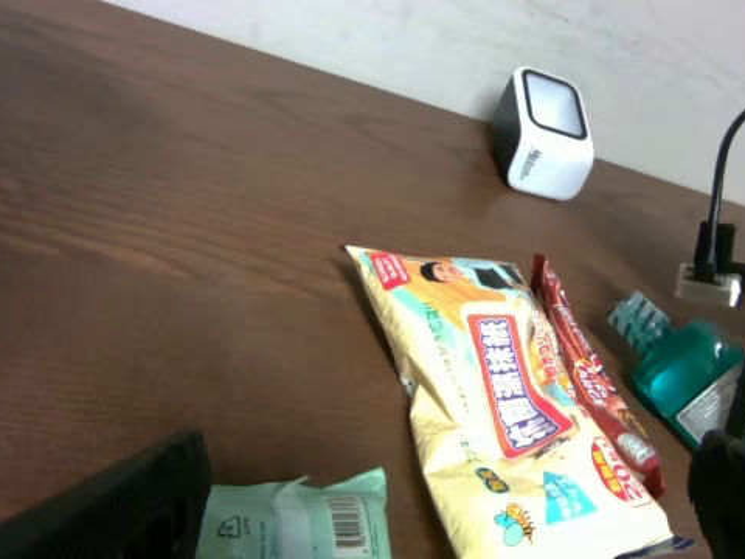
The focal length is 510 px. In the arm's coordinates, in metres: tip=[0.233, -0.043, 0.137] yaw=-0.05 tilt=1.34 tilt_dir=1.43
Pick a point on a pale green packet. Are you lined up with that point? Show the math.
Pale green packet: pixel (269, 520)
Where the gripper would land if lowered vertically: below the image
Offset right in the image ≈ -0.023 m
Offset up in the image ≈ 0.035 m
Image right, in the arm's axes = (cos(yaw), sin(yaw)) = (cos(-0.05), sin(-0.05)) = (0.999, -0.050)
Image up, in the arm's axes = (-sin(yaw), cos(yaw)) = (0.050, 0.999)
Move = offset right · image right + offset up · image up = -0.023 · (0.999, -0.050) + 0.035 · (0.050, 0.999) = (-0.021, 0.036) m
Goal = tip + move = (0.233, -0.043) + (-0.021, 0.036) = (0.212, -0.007) m
Distance to move = √((-0.021)² + 0.036²) = 0.042 m
Lined up (within 0.02 m)? 0.042 ≥ 0.02, so no
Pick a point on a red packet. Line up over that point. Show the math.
Red packet: pixel (601, 398)
Where the gripper would land if lowered vertically: below the image
Offset right in the image ≈ 0.146 m
Offset up in the image ≈ 0.135 m
Image right, in the arm's axes = (cos(yaw), sin(yaw)) = (cos(-0.05), sin(-0.05)) = (0.999, -0.050)
Image up, in the arm's axes = (-sin(yaw), cos(yaw)) = (0.050, 0.999)
Move = offset right · image right + offset up · image up = 0.146 · (0.999, -0.050) + 0.135 · (0.050, 0.999) = (0.153, 0.128) m
Goal = tip + move = (0.233, -0.043) + (0.153, 0.128) = (0.386, 0.085) m
Distance to move = √(0.153² + 0.128²) = 0.199 m
Lined up to begin with (within 0.02 m)? 0.199 ≥ 0.02, so no
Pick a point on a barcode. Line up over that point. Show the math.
Barcode: pixel (348, 520)
Where the gripper would land if lowered vertically: below the image
Offset right in the image ≈ 0.008 m
Offset up in the image ≈ 0.041 m
Image right, in the arm's axes = (cos(yaw), sin(yaw)) = (cos(-0.05), sin(-0.05)) = (0.999, -0.050)
Image up, in the arm's axes = (-sin(yaw), cos(yaw)) = (0.050, 0.999)
Move = offset right · image right + offset up · image up = 0.008 · (0.999, -0.050) + 0.041 · (0.050, 0.999) = (0.010, 0.041) m
Goal = tip + move = (0.233, -0.043) + (0.010, 0.041) = (0.243, -0.002) m
Distance to move = √(0.010² + 0.041²) = 0.042 m
Lined up to begin with (within 0.02 m)? 0.042 ≥ 0.02, so no
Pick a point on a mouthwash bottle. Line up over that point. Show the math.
Mouthwash bottle: pixel (686, 373)
Where the gripper would land if lowered vertically: below the image
Offset right in the image ≈ 0.211 m
Offset up in the image ≈ 0.164 m
Image right, in the arm's axes = (cos(yaw), sin(yaw)) = (cos(-0.05), sin(-0.05)) = (0.999, -0.050)
Image up, in the arm's axes = (-sin(yaw), cos(yaw)) = (0.050, 0.999)
Move = offset right · image right + offset up · image up = 0.211 · (0.999, -0.050) + 0.164 · (0.050, 0.999) = (0.219, 0.153) m
Goal = tip + move = (0.233, -0.043) + (0.219, 0.153) = (0.452, 0.110) m
Distance to move = √(0.219² + 0.153²) = 0.267 m
Lined up to begin with (within 0.02 m)? 0.267 ≥ 0.02, so no
